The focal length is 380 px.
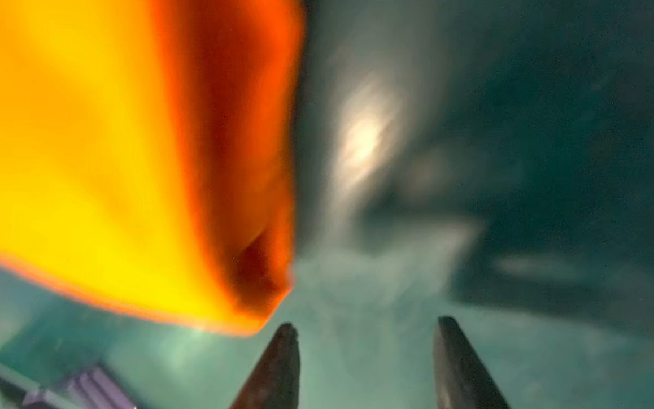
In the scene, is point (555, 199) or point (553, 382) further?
point (553, 382)

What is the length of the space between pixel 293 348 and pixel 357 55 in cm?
6.6

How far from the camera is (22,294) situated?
0.260 metres

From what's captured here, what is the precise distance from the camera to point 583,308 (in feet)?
0.286

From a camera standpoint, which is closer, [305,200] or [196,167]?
[196,167]

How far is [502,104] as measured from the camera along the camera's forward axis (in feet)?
0.226

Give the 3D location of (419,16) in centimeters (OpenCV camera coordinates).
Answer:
(1.8, -3.3, 6.6)

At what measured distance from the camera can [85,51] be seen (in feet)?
0.250

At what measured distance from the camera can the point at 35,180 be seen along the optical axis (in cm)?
10.9

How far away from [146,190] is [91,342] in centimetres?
19.8

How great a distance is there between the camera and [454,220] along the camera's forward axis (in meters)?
0.089

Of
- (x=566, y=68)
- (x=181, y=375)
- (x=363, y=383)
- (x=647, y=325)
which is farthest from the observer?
(x=181, y=375)

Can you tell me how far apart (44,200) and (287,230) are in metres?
0.067

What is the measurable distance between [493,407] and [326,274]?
60mm

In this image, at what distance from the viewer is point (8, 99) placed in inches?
3.78

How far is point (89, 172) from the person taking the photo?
0.320 feet

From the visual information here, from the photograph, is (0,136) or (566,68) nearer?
(566,68)

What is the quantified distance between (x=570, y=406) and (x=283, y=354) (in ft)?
0.257

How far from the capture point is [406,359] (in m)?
0.126

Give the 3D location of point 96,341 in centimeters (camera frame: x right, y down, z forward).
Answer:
(-13.0, 7.0, 24.4)

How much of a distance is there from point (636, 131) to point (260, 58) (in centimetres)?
7.3

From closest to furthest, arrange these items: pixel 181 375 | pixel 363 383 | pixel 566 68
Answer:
pixel 566 68, pixel 363 383, pixel 181 375

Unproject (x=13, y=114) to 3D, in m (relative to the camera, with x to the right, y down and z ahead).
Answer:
(-0.077, -0.021, 0.098)
